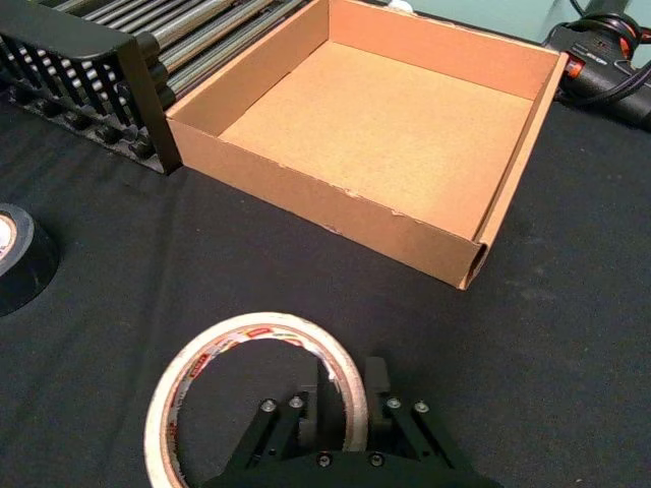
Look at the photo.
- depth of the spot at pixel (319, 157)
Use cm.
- About 27.2 cm
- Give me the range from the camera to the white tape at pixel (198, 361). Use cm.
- About 18.5 cm
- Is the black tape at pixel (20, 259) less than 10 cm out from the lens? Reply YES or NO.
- NO
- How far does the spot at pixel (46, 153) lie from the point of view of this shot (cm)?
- About 27.9 cm
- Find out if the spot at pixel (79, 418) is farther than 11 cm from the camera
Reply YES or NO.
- YES
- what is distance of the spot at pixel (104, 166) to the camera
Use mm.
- About 270 mm
